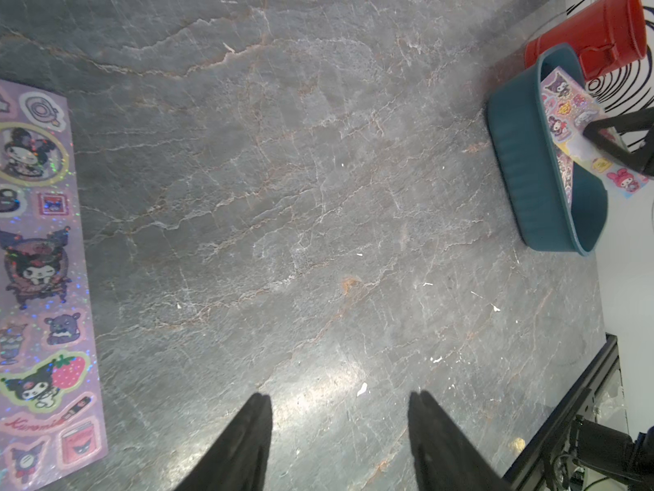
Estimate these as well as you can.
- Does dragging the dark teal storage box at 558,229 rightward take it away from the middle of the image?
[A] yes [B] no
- A
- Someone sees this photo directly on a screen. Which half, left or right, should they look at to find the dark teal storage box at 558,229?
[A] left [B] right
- B
